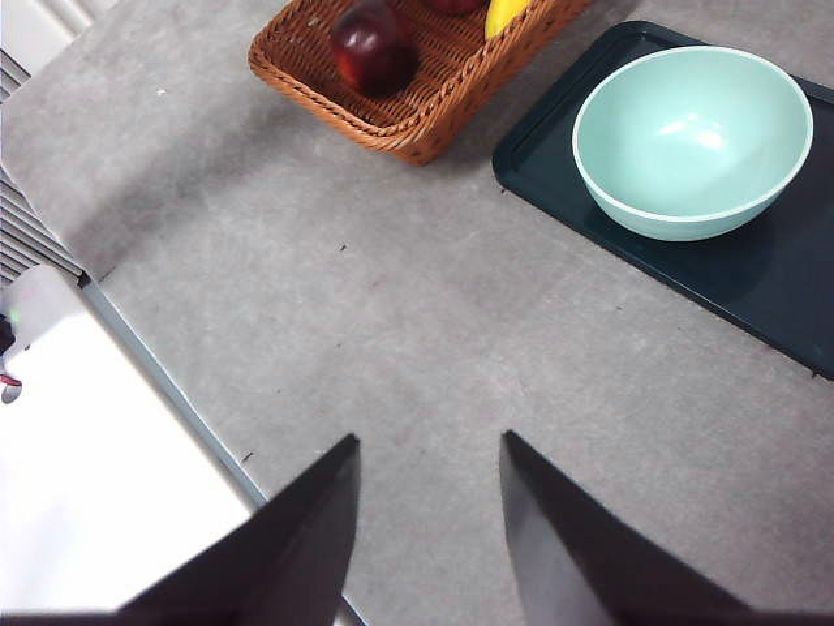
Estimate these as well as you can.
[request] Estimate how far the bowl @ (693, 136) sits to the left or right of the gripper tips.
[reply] About 16.8 cm to the right, I think.
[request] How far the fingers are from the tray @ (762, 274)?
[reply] I estimate 28.5 cm.
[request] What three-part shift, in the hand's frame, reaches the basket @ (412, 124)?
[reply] That's 1.0 cm to the left, 4.7 cm up and 29.3 cm forward.
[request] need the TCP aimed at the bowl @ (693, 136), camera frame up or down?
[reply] Go up.
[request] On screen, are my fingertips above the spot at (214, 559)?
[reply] Yes.
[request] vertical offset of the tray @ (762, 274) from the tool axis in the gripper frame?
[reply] In the gripper's frame, the vertical correction needed to align with the tray @ (762, 274) is 2.9 cm down.
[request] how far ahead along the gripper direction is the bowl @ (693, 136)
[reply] Roughly 28.4 cm ahead of the tips.
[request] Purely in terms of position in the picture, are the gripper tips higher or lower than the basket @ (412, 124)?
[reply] In the picture, the gripper tips appear lower than the basket @ (412, 124).
